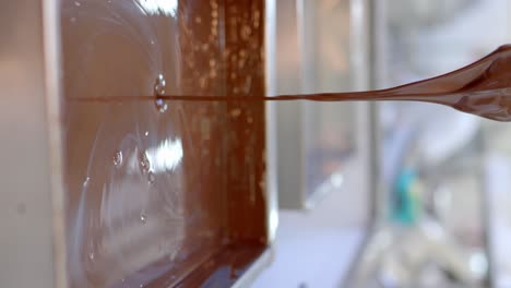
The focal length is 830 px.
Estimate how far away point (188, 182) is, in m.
0.682
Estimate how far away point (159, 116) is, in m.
0.652
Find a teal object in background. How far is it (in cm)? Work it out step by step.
Location: (406, 198)
Edge pixels: (404, 224), (407, 168)
Apparent size = sqrt((407 - 404)**2 + (224 - 168)**2) = 56 px
Real size ~ 11.0 cm
Depth = focal length * real size / apparent size = 830 * 11.0 / 56 = 163.0 cm
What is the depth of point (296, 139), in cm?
81.8
